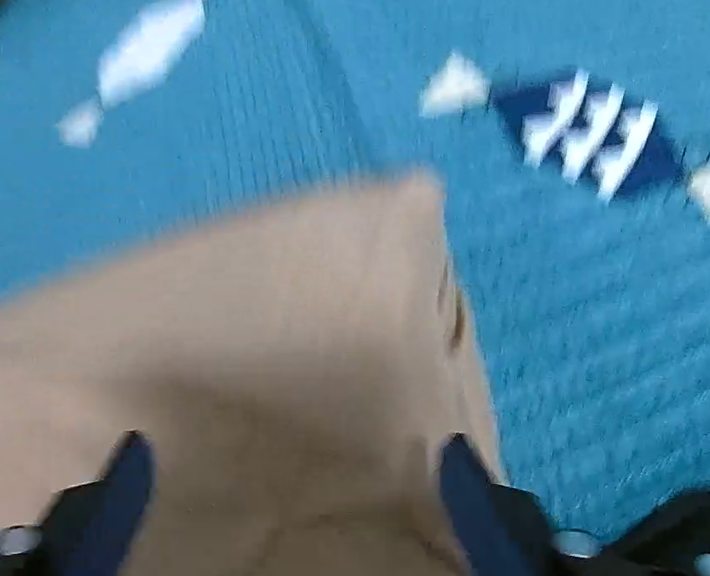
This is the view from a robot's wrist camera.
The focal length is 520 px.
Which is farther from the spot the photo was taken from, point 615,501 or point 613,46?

point 613,46

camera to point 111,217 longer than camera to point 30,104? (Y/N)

N

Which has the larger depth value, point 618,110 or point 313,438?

point 618,110

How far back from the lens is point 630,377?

19.4cm

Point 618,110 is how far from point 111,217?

28.9cm

